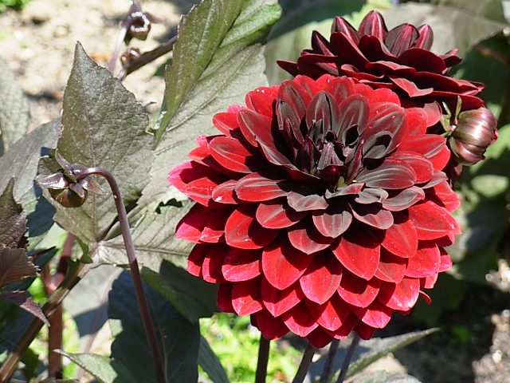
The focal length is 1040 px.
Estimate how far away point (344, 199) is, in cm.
40.6
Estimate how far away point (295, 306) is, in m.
0.407
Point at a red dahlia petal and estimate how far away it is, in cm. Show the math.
Position in the image: (389, 175)
Opposite edges: (357, 177), (415, 174)
Size in the image = sqrt((415 - 357)^2 + (177 - 174)^2) = 58 px
Real size ≈ 2.3 cm
Distance from the camera = focal length * real size / size in the image = 1040 * 2.3 / 58 = 41.2 cm
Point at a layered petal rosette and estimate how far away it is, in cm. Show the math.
Position in the image: (319, 209)
Opposite edges: (181, 221), (456, 197)
Size in the image = sqrt((456 - 181)^2 + (221 - 197)^2) = 276 px
Real size ≈ 10.8 cm
Distance from the camera = focal length * real size / size in the image = 1040 * 10.8 / 276 = 40.7 cm
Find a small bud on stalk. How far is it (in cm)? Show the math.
Position in the image: (69, 184)
Opposite edges: (40, 176), (103, 194)
Size in the image = sqrt((103 - 40)^2 + (194 - 176)^2) = 66 px
Real size ≈ 2.5 cm
Distance from the camera = focal length * real size / size in the image = 1040 * 2.5 / 66 = 39.4 cm
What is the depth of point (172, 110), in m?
0.510
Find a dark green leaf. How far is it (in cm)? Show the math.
Position in the image: (102, 143)
Opposite edges: (78, 44), (100, 237)
Size in the image = sqrt((100 - 78)^2 + (237 - 44)^2) = 194 px
Real size ≈ 8.6 cm
Distance from the camera = focal length * real size / size in the image = 1040 * 8.6 / 194 = 46.1 cm
